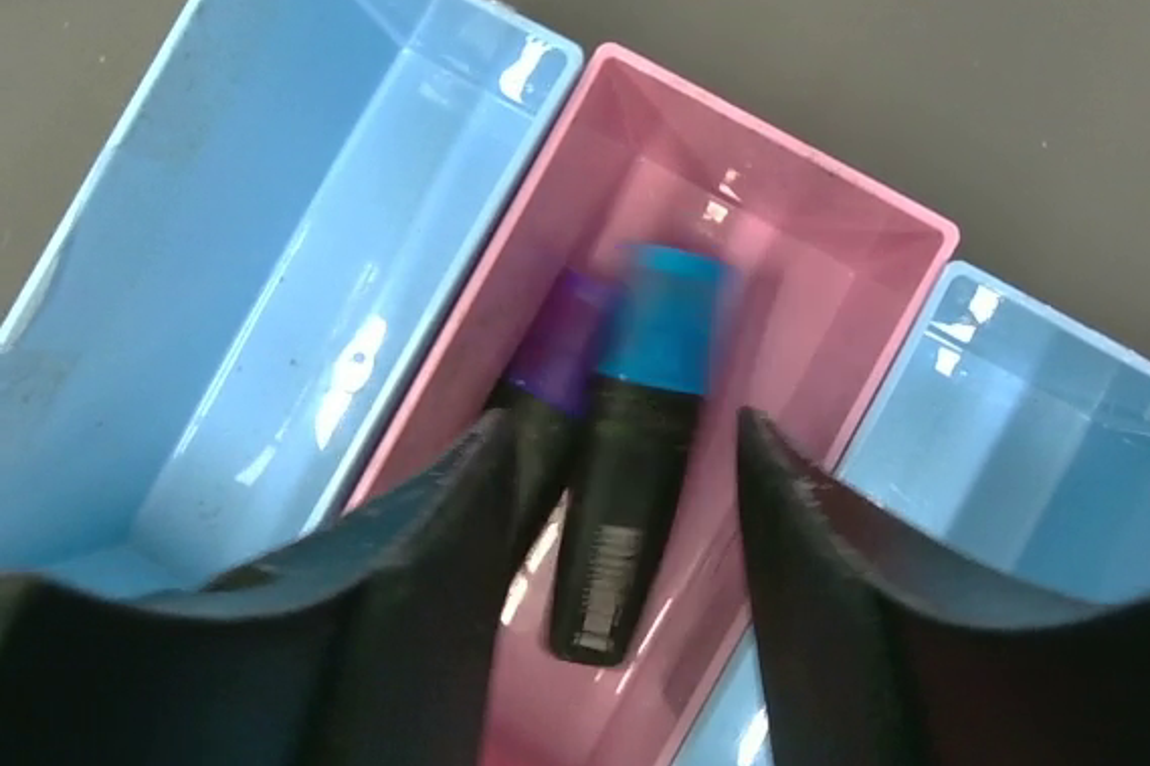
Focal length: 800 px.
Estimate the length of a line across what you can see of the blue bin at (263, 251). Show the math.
Physical size ~ 7.3 cm
Opposite edges: (80, 190), (409, 371)
Size in pixels = sqrt((409 - 80)**2 + (371 - 190)**2) = 376 px
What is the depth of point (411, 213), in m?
0.215
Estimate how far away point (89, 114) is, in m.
0.222
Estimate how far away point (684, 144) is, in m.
0.177
